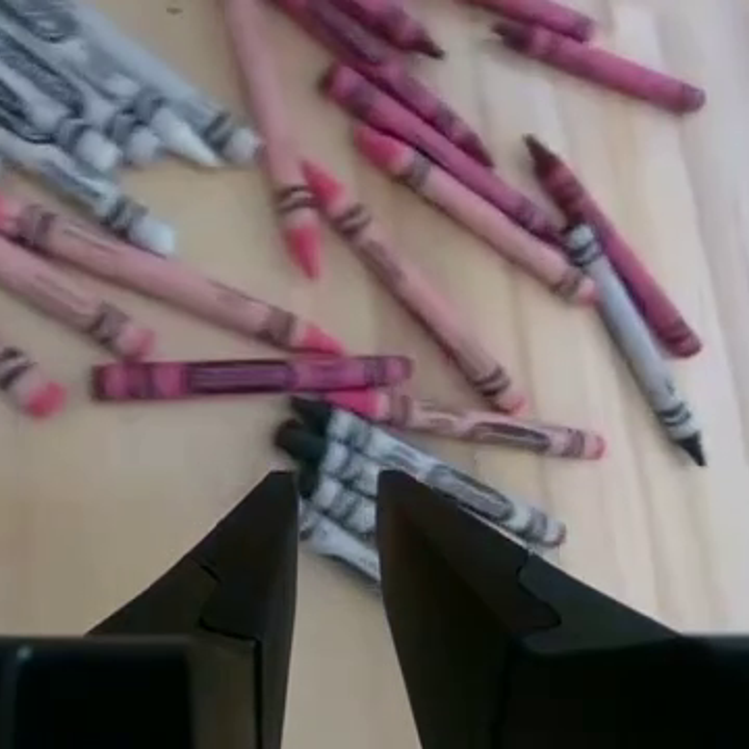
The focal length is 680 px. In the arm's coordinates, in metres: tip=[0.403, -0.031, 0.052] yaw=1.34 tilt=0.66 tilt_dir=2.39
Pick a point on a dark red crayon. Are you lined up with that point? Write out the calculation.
Dark red crayon: at (155, 381)
Spot straight below the gripper: (239, 500)
Gap right in the picture ≈ -0.022 m
Gap up in the picture ≈ 0.026 m
Picture right, in the arm's axes = (cos(yaw), sin(yaw)) = (cos(1.34), sin(1.34)) = (0.229, 0.973)
Picture up, in the arm's axes = (-sin(yaw), cos(yaw)) = (-0.973, 0.229)
Move = gap right × picture right + gap up × picture up = -0.022 × (0.229, 0.973) + 0.026 × (-0.973, 0.229) = (-0.030, -0.015) m
Target = tip + move = (0.403, -0.031) + (-0.030, -0.015) = (0.373, -0.046) m
Length of the move = √((-0.030)² + (-0.015)²) = 0.034 m
Lined up (within 0.02 m)? 0.034 ≥ 0.02, so no
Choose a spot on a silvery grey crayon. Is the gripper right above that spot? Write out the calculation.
Silvery grey crayon: at (623, 319)
Spot straight below the gripper: (239, 500)
Gap right in the picture ≈ 0.125 m
Gap up in the picture ≈ 0.058 m
Picture right, in the arm's axes = (cos(yaw), sin(yaw)) = (cos(1.34), sin(1.34)) = (0.229, 0.973)
Picture up, in the arm's axes = (-sin(yaw), cos(yaw)) = (-0.973, 0.229)
Move = gap right × picture right + gap up × picture up = 0.125 × (0.229, 0.973) + 0.058 × (-0.973, 0.229) = (-0.028, 0.135) m
Target = tip + move = (0.403, -0.031) + (-0.028, 0.135) = (0.375, 0.104) m
Length of the move = √((-0.028)² + 0.135²) = 0.138 m
Lined up (within 0.02 m)? 0.138 ≥ 0.02, so no
